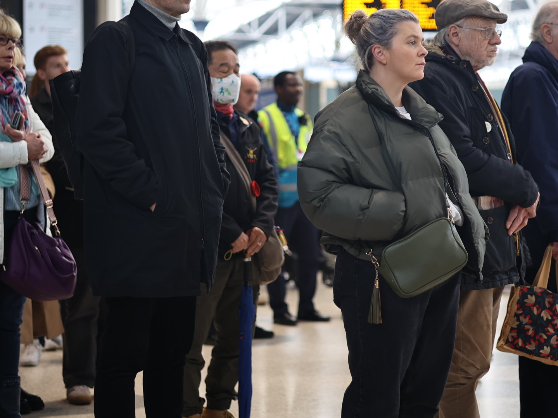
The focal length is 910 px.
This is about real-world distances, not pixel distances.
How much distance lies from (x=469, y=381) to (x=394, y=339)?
0.66m

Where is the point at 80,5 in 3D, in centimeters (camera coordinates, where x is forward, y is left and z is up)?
(1397, 302, 311)

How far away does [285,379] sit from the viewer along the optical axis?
16.6 ft

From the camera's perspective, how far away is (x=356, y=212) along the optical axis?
2.55 metres

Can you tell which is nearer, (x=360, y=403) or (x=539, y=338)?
(x=360, y=403)

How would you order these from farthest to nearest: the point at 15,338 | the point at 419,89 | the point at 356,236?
the point at 15,338
the point at 419,89
the point at 356,236

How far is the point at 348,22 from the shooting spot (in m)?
3.01

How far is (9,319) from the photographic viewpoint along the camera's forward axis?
12.5 feet

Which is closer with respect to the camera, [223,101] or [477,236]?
[477,236]

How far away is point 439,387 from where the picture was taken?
271 centimetres

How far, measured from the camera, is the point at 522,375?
3.58 metres

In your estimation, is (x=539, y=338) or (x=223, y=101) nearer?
(x=539, y=338)

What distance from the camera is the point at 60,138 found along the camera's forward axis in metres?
3.14

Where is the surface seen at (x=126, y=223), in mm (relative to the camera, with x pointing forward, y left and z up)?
(2811, 465, -43)

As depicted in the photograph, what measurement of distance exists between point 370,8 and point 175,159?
4770 millimetres

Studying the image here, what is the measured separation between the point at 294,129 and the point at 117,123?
489 centimetres

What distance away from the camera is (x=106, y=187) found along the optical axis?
2.84 m

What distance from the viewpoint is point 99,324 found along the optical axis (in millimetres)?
3040

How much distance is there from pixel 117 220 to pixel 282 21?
26.7 meters

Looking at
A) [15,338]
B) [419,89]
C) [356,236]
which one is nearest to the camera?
[356,236]

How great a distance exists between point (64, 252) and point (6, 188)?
35cm

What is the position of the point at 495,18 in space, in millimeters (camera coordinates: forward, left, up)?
(3215, -779, 685)

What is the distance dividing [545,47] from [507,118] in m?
0.38
